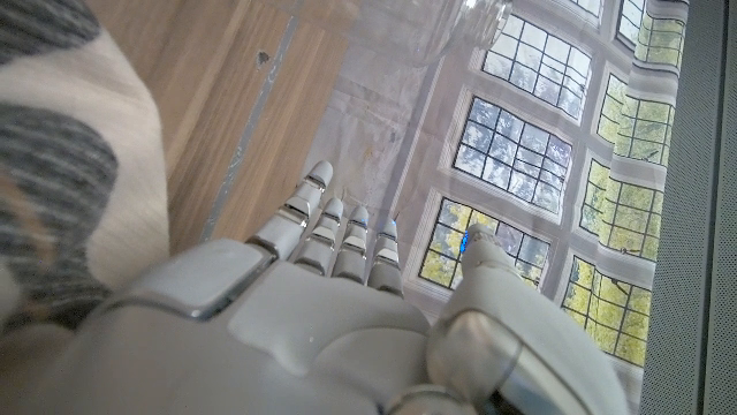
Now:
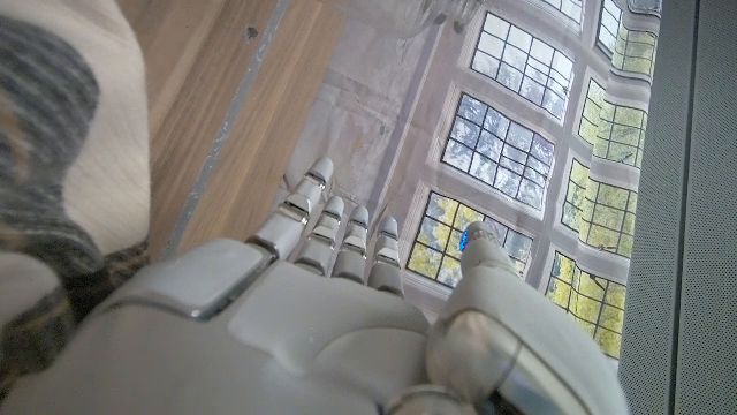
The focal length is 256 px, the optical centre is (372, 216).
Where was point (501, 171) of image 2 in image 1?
[515, 174]
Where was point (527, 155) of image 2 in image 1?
[543, 157]
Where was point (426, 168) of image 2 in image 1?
[438, 175]
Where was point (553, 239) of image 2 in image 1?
[571, 243]
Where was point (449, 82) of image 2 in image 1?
[460, 86]
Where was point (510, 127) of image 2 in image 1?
[524, 129]
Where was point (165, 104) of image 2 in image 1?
[180, 142]
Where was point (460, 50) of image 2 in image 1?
[471, 52]
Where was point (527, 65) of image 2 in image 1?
[542, 63]
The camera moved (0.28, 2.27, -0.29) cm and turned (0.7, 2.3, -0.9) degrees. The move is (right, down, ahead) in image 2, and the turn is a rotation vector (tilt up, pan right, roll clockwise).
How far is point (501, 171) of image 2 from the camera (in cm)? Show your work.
Same point in image 1: (515, 174)
Lens distortion: small
Without the rotation = (515, 174) rotated by (-0.7, -2.3, 0.9) degrees = (502, 180)
Shift in y = 180 − 171 = 9 px, too small to triangulate
Depth by eye ≈ 58.8 cm
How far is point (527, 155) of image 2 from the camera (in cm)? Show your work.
Same point in image 1: (543, 157)
Lens distortion: small
Without the rotation = (543, 157) rotated by (-0.7, -2.3, 0.9) degrees = (529, 164)
Shift in y = 164 − 155 = 9 px, too small to triangulate
Depth by eye ≈ 61.0 cm
